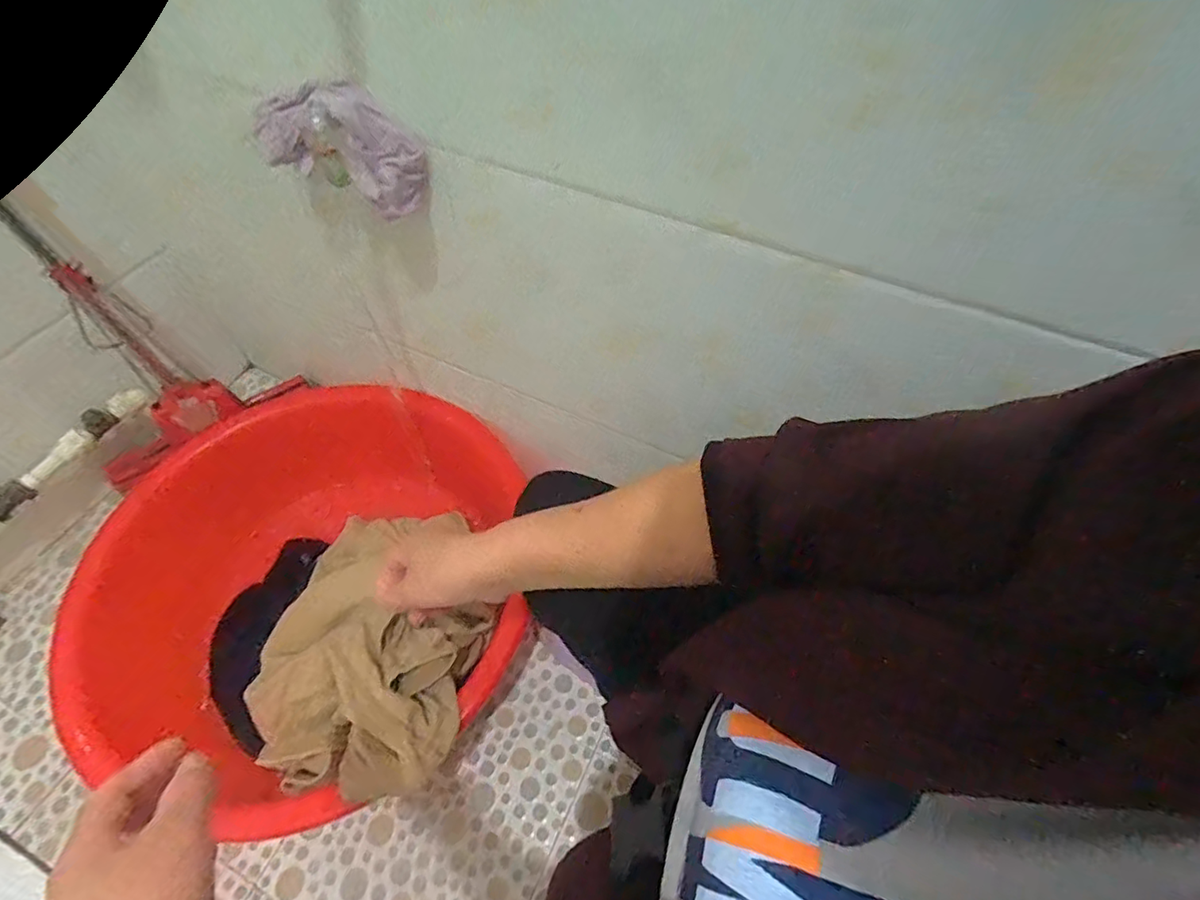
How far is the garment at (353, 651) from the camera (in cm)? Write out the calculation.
Endpoints: (359, 517), (359, 804)
True size: about 34.4 cm
Size in the image = 804 - 517 = 287 px
Focal length: about 540 px
Distance from the camera = focal length * true size / size in the image = 540 * 34.4 / 287 = 64.7 cm
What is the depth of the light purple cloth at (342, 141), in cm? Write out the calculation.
Endpoints: (256, 108), (429, 188)
True size: about 16.6 cm
Size in the image = sqrt((429 - 256)^2 + (188 - 108)^2) = 191 px
Distance from the camera = focal length * true size / size in the image = 540 * 16.6 / 191 = 46.9 cm
